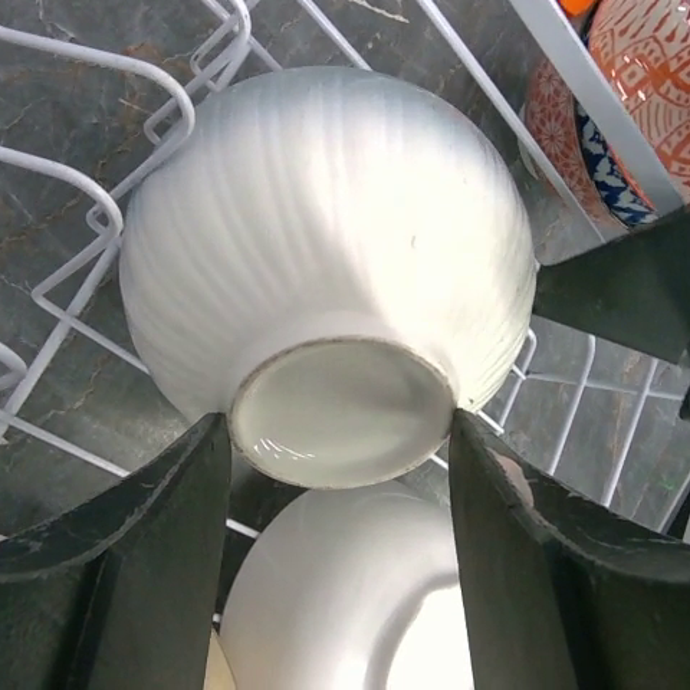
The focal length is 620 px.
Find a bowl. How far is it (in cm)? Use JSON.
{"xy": [329, 255], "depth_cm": 12.9}
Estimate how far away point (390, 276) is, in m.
0.132
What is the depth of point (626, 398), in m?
0.407
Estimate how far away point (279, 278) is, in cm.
13.1
